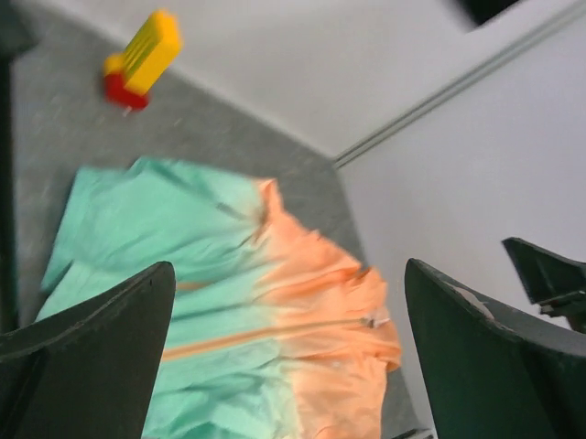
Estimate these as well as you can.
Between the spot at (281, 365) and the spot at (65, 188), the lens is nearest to the spot at (65, 188).
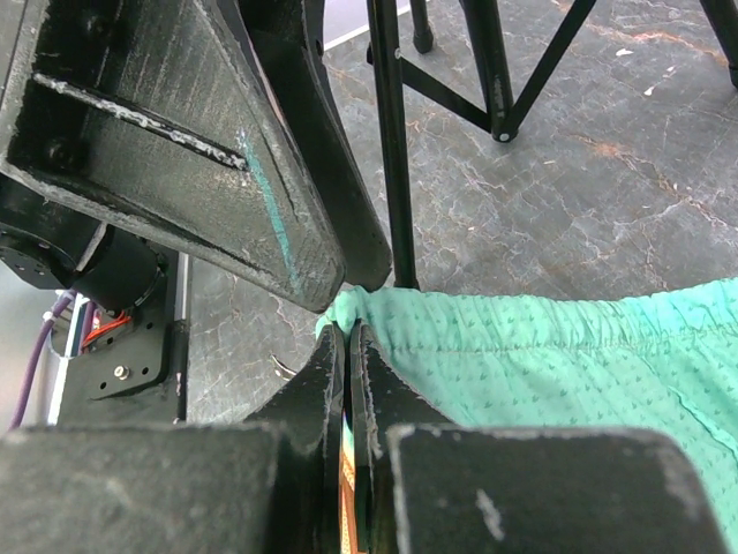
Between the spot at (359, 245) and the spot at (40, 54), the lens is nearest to the spot at (40, 54).
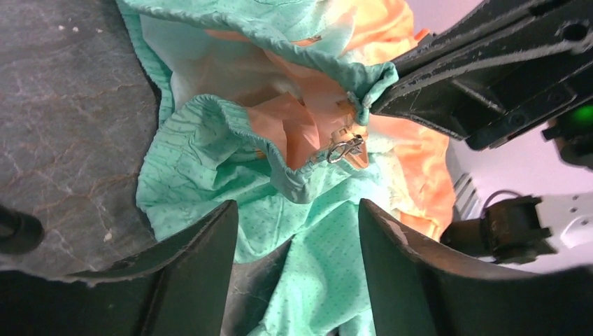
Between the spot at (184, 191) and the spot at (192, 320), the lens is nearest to the spot at (192, 320).
